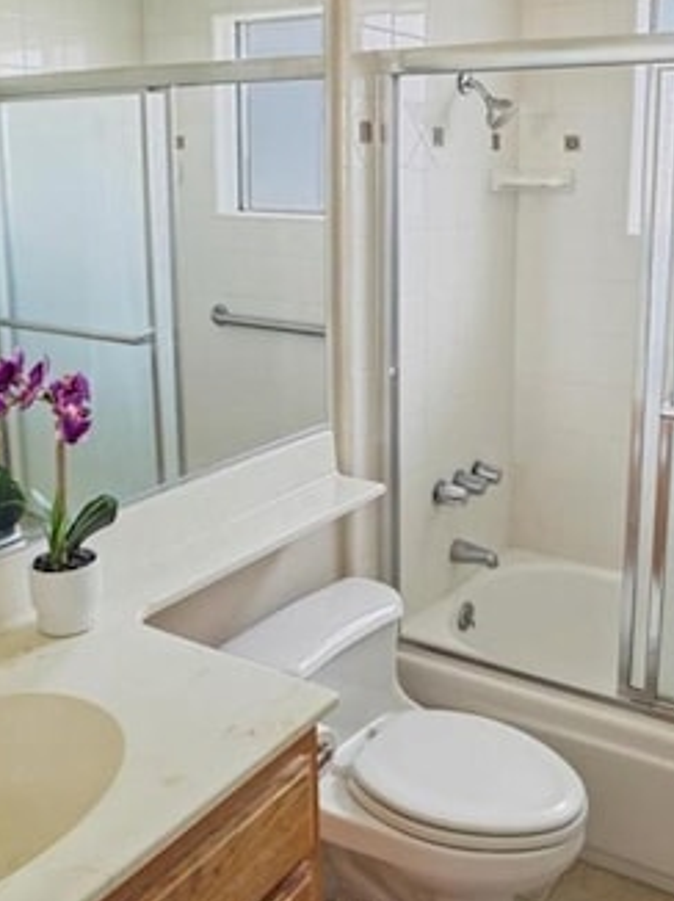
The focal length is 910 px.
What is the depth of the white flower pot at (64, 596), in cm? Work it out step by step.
Edges: (96, 558), (41, 633)
True size: about 14.2 cm
Size in the image = sqrt((96 - 41)^2 + (633 - 558)^2) = 93 px
Distance from the camera = focal length * true size / size in the image = 910 * 14.2 / 93 = 138.9 cm
